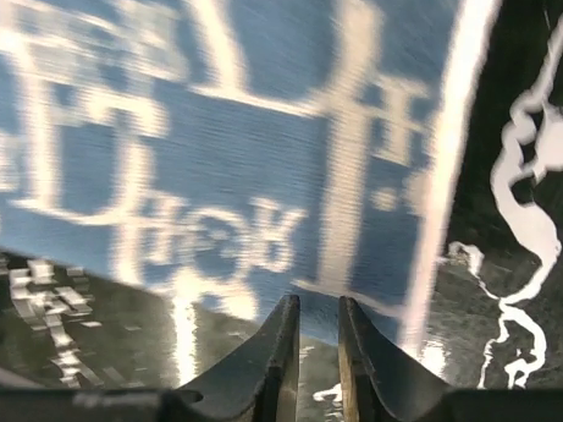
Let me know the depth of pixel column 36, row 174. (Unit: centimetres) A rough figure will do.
About 18 cm

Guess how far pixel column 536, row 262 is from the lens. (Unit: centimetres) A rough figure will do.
About 14 cm

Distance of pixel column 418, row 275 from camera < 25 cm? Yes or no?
Yes

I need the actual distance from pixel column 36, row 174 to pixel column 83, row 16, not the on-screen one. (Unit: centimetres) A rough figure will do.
About 6 cm

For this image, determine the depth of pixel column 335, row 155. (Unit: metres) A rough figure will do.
About 0.15 m

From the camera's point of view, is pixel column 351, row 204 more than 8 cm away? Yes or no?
Yes

